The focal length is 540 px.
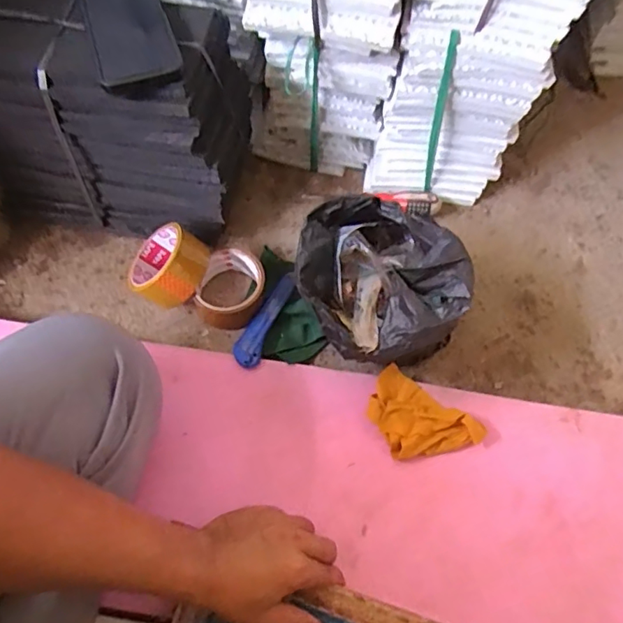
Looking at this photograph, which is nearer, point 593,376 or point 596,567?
point 596,567

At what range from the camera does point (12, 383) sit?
1.413 ft

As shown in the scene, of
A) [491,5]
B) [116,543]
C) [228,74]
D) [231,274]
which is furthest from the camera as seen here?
[231,274]

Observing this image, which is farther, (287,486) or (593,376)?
(593,376)

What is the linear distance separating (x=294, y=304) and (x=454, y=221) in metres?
0.25

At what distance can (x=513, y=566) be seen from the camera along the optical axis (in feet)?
1.79

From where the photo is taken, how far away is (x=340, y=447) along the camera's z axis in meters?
0.59

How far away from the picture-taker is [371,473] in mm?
579

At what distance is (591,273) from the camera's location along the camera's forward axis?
0.70 m

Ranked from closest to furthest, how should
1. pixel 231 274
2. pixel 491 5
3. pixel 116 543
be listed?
1. pixel 116 543
2. pixel 491 5
3. pixel 231 274

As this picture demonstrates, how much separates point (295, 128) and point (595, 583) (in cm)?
61.0

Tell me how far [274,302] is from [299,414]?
0.456 ft

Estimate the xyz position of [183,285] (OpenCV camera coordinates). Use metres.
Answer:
(-0.143, -0.029, 0.604)

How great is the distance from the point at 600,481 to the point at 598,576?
0.09 meters

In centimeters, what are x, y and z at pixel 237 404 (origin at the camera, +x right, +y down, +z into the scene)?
(-8.2, 10.3, 59.8)

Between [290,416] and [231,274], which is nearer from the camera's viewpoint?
[290,416]

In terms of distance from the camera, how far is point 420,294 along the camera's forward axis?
0.53 metres

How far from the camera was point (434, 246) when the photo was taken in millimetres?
538

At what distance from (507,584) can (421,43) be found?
0.55m

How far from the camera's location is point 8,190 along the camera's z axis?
64.8cm

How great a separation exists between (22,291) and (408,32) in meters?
0.52

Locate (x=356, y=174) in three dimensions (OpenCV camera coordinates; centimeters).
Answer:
(6.3, -18.9, 75.0)

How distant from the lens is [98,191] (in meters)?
0.64
